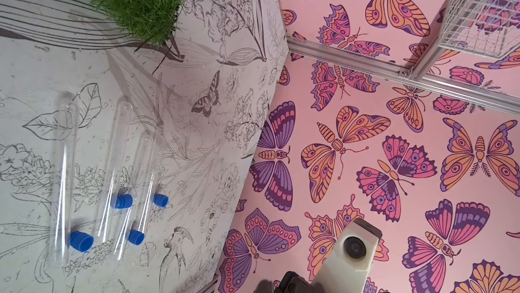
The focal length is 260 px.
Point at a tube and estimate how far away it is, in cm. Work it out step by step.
Position in the image: (120, 126)
Edge pixels: (107, 239), (132, 106)
Apparent span = sqrt((132 - 107)**2 + (239 - 106)**2) = 135 px
Physical span ~ 15.7 cm
Distance from the camera = focal length * physical span / apparent span = 260 * 15.7 / 135 = 30.2 cm
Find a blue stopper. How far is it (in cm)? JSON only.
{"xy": [80, 240], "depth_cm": 25.3}
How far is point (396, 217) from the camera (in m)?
0.75
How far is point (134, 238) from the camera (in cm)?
33.4
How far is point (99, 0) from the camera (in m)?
0.21
